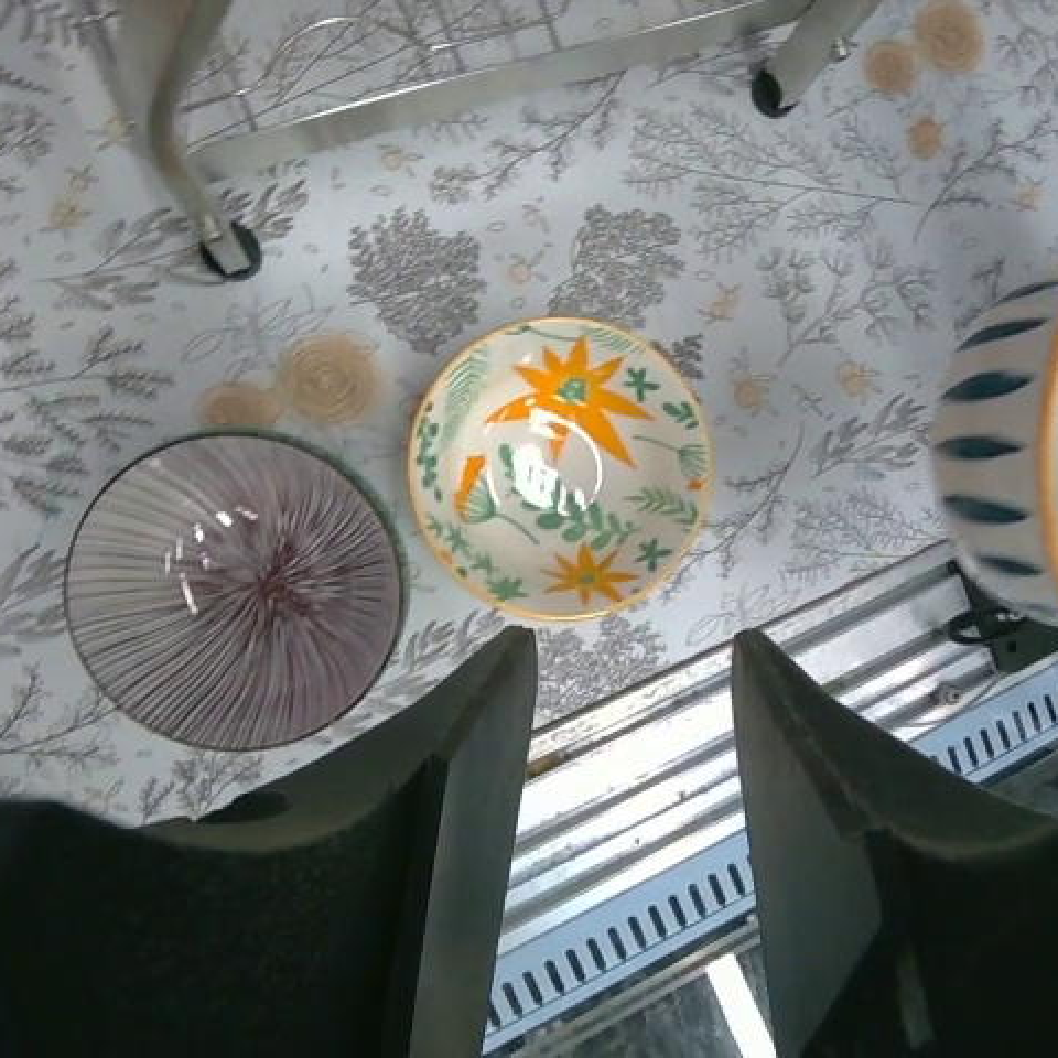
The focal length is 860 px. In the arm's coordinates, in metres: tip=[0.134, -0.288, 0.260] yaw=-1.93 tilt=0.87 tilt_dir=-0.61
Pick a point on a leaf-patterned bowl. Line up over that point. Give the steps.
Leaf-patterned bowl: pixel (560, 435)
Going straight down, the gripper lands at: (494, 567)
Offset right in the image ≈ 0.033 m
Offset up in the image ≈ 0.057 m
Image right, in the arm's axes = (cos(yaw), sin(yaw)) = (cos(-1.93), sin(-1.93)) = (-0.352, -0.936)
Image up, in the arm's axes = (-sin(yaw), cos(yaw)) = (0.936, -0.352)
Move = offset right * image right + offset up * image up = 0.033 * (-0.352, -0.936) + 0.057 * (0.936, -0.352) = (0.042, -0.051) m
Target = tip + move = (0.134, -0.288) + (0.042, -0.051) = (0.176, -0.339) m
Distance to move = sqrt(0.042^2 + (-0.051)^2) = 0.066 m
Already lined up (within 0.02 m)? 0.066 >= 0.02, so no
